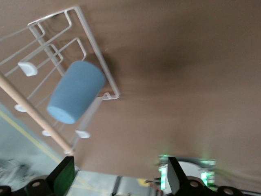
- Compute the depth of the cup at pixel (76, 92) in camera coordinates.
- The cup at pixel (76, 92) lies at roughly 0.280m from the camera.
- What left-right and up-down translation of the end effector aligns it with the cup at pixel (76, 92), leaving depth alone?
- Before approaching the cup at pixel (76, 92), the arm must first move 0.088m left and 0.065m up.
